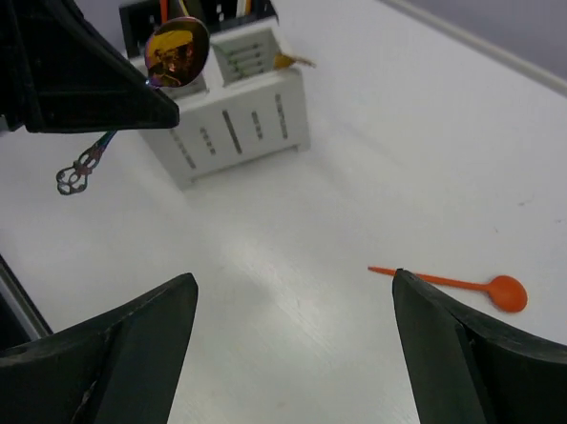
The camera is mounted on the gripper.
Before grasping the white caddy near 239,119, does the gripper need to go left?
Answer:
yes
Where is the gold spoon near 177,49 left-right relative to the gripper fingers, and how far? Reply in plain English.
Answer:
About 2.9 inches to the left.
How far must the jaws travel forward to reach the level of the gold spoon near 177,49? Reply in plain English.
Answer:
That'd be 5.9 inches.
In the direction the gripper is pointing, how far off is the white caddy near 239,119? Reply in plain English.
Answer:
Something like 11.5 inches.
